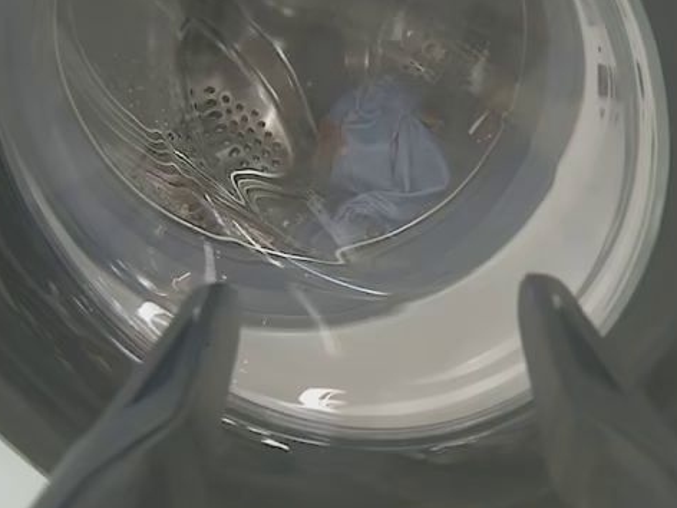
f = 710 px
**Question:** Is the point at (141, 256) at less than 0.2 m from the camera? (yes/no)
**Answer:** No.

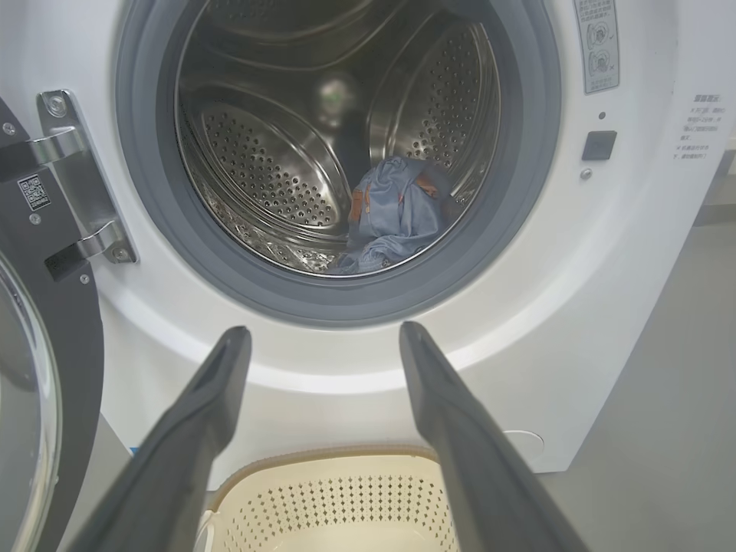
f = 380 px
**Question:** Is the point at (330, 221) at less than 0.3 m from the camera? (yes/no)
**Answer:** No.

